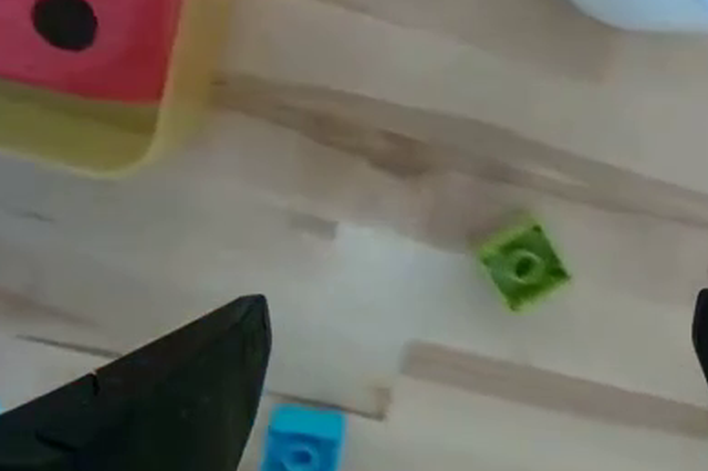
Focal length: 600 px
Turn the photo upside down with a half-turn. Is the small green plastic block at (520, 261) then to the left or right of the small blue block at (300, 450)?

left

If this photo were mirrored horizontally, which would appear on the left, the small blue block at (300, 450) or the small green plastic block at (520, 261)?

the small green plastic block

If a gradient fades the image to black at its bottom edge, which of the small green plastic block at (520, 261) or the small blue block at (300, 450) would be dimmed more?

the small blue block

